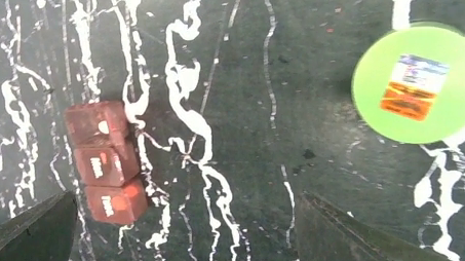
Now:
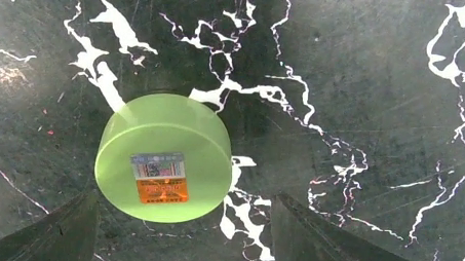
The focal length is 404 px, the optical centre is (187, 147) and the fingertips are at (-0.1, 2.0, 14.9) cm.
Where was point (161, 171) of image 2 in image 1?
[418, 79]
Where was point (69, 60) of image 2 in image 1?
out of view
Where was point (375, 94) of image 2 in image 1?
out of view
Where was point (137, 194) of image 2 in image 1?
[381, 96]
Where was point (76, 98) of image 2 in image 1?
[370, 6]
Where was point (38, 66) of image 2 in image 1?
out of view
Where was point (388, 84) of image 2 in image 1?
out of view
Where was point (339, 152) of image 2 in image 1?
out of view
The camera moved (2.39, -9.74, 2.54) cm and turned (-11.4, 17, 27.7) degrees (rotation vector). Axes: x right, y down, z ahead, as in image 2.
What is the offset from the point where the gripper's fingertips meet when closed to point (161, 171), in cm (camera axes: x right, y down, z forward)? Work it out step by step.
Same point in image 1: (418, 79)
Lens distortion: small
Without the rotation = (418, 79) rotated by (11.4, -17, -27.7) degrees = (220, -65)
Disparity in y = -65 − 171 = -236 px
Pixels from centre = -65 − 147 = -212 px
Depth = (focal length × move down − pixels from centre × move ahead) ÷ disparity = (404 × (-9.74) − (-212) × 2.54) ÷ (-236) = (-3934.96 − (-538.48)) ÷ (-236) = -3396.48 ÷ (-236) = 14.4 cm
Right of the camera = (x − centre x) × depth ÷ focal length = (161 − 187) × 14.4 ÷ 404 = -0.9 cm
Down from the camera = (y − centre y) × depth ÷ focal length = (171 − 147) × 14.4 ÷ 404 = 0.9 cm
Offset = (right, down, depth) − fingertips = (-0.9, 0.9, 14.4) − (-0.1, 2.0, 14.9) = (-0.8, -1.1, -0.5) cm
Is that point where the fingertips would close? maybe
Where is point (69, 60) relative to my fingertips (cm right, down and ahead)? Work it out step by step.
Same point in image 1: out of view, so can't triangulate
Depth ≈ 13.4 cm
Right of the camera = (x − centre x) × depth ÷ focal length = (69 − 187) × 13.4 ÷ 404 = -3.9 cm
Down from the camera = (y − centre y) × depth ÷ focal length = (60 − 147) × 13.4 ÷ 404 = -2.9 cm
Offset = (right, down, depth) − fingertips = (-3.9, -2.9, 13.4) − (-0.1, 2.0, 14.9) = (-3.8, -4.9, -1.5) cm
Is that point where the fingertips would close? no
